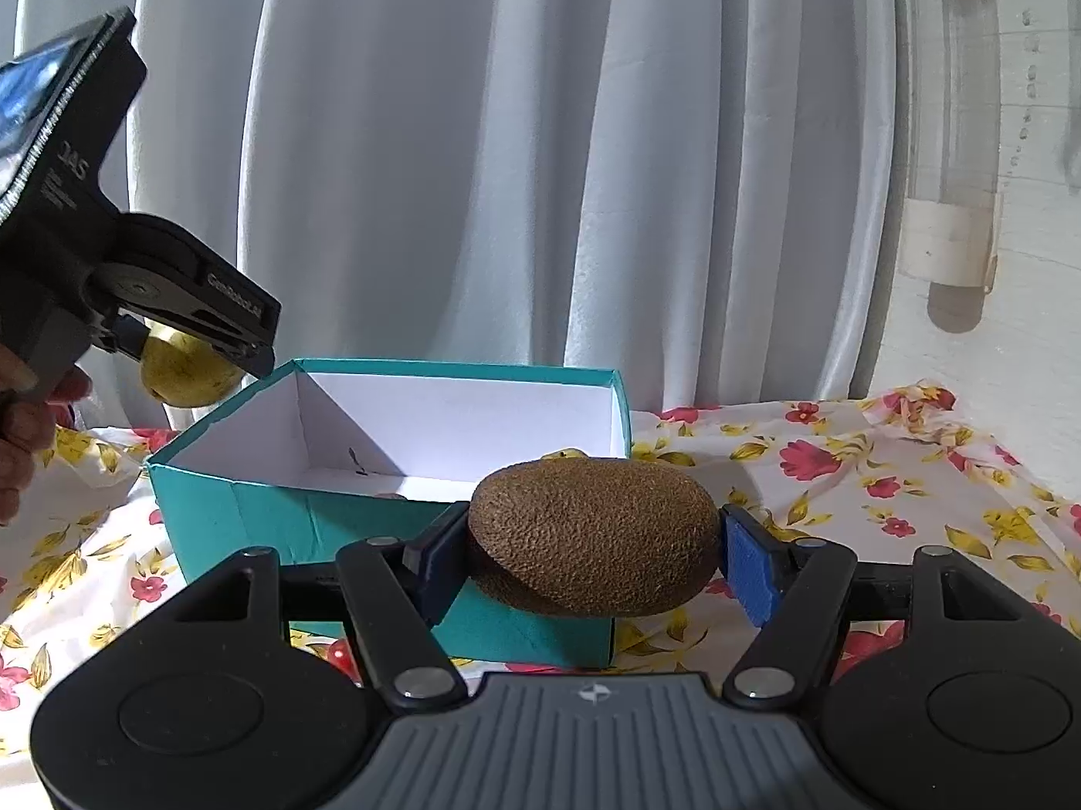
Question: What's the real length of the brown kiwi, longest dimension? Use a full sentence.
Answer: The maximum extent of the brown kiwi is roughly 5.5 centimetres.

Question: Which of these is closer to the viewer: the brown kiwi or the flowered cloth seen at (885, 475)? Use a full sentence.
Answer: Between the flowered cloth seen at (885, 475) and the brown kiwi, the nearer to the camera turns out to be the brown kiwi.

